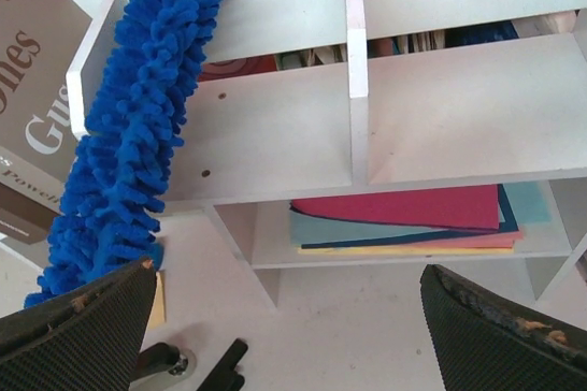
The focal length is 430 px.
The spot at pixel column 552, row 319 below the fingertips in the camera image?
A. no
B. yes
B. yes
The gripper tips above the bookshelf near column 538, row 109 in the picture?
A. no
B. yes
A. no
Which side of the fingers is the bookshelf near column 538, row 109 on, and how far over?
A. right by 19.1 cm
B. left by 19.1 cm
A. right by 19.1 cm
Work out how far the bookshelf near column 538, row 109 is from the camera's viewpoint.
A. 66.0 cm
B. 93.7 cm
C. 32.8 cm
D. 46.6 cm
C. 32.8 cm
